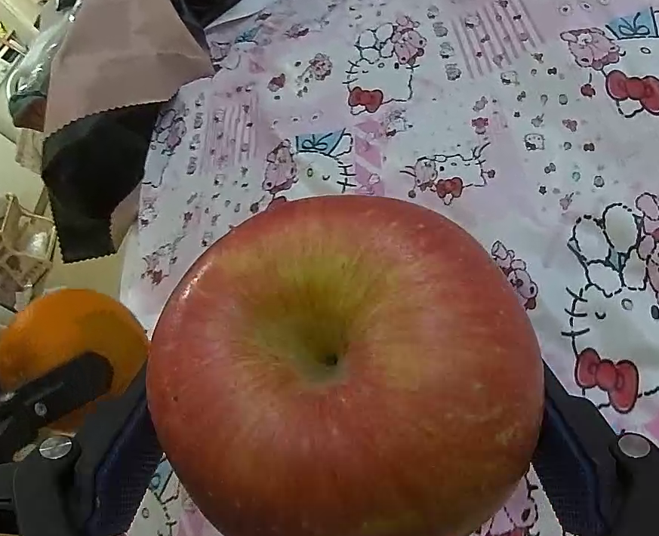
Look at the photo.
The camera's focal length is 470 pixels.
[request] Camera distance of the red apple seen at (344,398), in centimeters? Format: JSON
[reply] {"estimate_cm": 7.4}
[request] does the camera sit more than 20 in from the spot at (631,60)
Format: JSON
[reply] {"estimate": false}
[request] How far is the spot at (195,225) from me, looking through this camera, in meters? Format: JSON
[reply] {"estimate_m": 0.492}
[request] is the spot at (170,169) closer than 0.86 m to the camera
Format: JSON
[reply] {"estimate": true}
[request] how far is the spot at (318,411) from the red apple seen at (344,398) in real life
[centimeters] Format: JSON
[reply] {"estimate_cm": 0.5}
